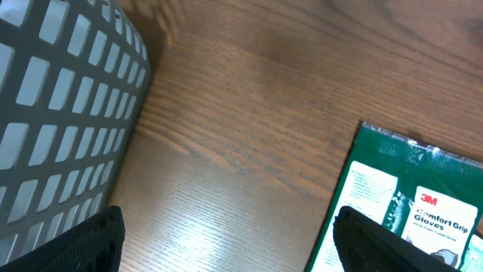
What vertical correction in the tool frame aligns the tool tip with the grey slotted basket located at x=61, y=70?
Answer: up: 0.035 m
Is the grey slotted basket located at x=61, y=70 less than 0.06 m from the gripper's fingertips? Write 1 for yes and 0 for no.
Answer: 0
